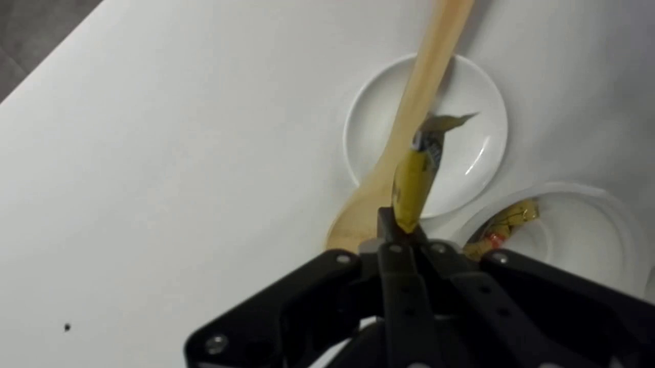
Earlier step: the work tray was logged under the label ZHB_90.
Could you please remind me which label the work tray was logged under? It was ZHB_90.
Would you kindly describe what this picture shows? A black gripper holds a yellow wrapped item above a white table, where a wooden spoon lies across a white plate beside a bowl containing shiny wrapped items.
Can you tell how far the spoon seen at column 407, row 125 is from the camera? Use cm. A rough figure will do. 26
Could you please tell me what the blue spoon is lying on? The spoon is actually a light wooden colour rather than blue, and it is lying across a white dish and the white table.
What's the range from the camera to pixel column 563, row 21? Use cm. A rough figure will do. 27
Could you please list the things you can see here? I can see a black gripper, a yellow wrapped item, a wooden spoon, a small white plate, and a white bowl with shiny wrapped items on a white table.
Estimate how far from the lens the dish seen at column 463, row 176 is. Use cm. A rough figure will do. 29
